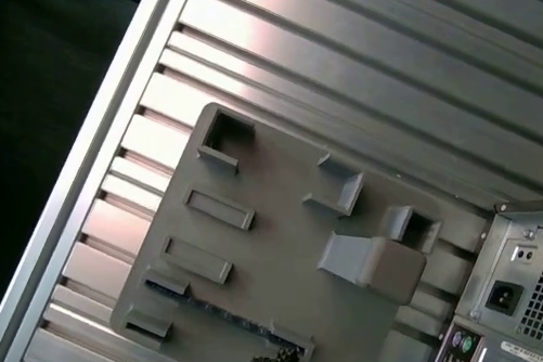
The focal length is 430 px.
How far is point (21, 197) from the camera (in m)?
1.156
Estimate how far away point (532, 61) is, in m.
0.374
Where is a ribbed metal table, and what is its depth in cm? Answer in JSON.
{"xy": [353, 49], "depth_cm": 37.2}
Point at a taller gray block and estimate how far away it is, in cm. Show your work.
Pixel: (372, 266)
Opposite edges: (362, 288), (384, 236)
Size in the image = √((384 − 362)² + (288 − 236)²) = 56 px
Real size ≈ 2.9 cm
Depth = focal length × real size ÷ size in the image = 430 × 2.9 ÷ 56 = 22.3 cm
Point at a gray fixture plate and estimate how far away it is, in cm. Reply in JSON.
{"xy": [278, 214], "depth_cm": 35.8}
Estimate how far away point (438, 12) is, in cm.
37.4
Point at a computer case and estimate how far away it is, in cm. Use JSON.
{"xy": [538, 298], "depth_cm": 29.3}
